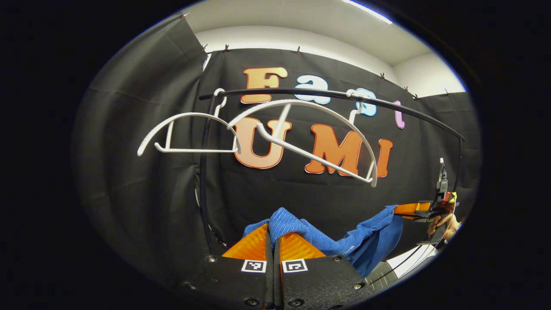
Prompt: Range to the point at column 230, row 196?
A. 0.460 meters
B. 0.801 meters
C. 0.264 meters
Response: B

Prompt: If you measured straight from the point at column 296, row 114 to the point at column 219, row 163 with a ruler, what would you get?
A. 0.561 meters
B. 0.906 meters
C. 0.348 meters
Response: A

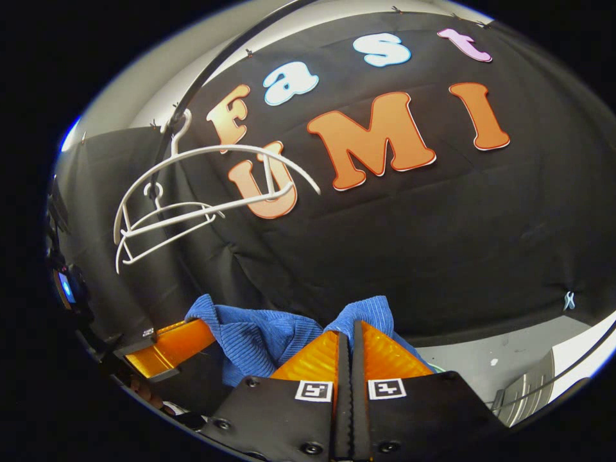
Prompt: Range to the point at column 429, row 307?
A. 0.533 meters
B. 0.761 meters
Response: B

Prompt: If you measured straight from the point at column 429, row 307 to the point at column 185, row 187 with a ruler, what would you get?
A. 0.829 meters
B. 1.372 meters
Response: B

